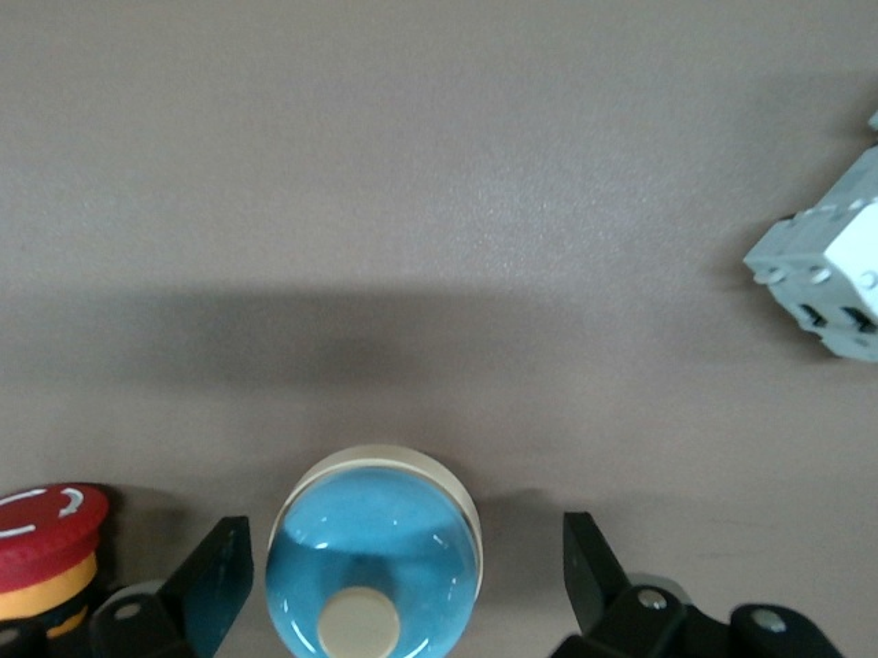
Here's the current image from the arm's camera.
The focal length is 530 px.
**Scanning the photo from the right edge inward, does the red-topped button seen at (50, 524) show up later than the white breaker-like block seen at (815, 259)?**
yes

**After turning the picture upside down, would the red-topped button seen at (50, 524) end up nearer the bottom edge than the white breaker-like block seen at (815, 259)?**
no

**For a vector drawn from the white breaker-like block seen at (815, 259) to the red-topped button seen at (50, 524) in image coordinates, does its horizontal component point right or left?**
left

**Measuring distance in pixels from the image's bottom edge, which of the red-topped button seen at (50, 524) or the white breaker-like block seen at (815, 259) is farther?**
the white breaker-like block

